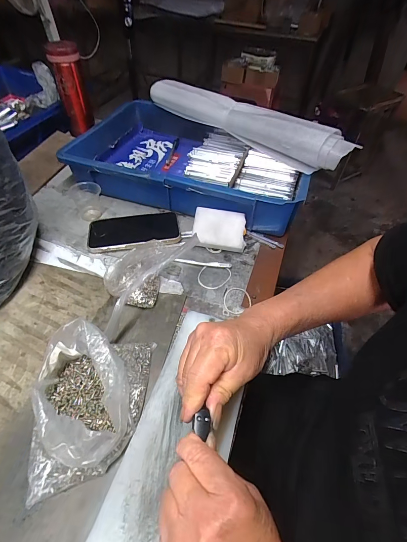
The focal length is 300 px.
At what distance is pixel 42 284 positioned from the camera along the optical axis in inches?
16.65

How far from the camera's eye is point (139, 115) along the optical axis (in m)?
0.679

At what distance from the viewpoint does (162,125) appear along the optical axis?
677 mm

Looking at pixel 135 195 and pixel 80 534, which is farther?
pixel 135 195

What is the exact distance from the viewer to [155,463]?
11.04 inches

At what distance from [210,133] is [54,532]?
0.637 metres

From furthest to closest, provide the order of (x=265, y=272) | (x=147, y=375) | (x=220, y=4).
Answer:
(x=220, y=4) > (x=265, y=272) > (x=147, y=375)

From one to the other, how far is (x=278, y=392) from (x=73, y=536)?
276mm

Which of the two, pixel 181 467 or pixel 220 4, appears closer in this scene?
pixel 181 467

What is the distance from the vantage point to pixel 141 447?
289mm

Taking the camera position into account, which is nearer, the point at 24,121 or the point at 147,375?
the point at 147,375

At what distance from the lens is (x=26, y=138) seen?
0.629m

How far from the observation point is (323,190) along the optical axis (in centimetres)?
156.0

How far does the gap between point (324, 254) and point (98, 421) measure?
4.045 ft

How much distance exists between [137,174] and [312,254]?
1.029m

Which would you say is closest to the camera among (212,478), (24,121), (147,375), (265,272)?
(212,478)

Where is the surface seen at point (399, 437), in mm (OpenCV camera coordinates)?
(128, 109, 197)

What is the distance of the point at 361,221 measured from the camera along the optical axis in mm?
1448

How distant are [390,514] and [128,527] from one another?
0.650 feet

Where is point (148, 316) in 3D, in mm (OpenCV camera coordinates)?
(-73, 60, 397)

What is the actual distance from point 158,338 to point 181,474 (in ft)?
0.593

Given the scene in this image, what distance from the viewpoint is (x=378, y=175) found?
164.8 cm

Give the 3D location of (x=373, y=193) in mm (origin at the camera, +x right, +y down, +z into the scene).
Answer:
(908, -414, 1606)
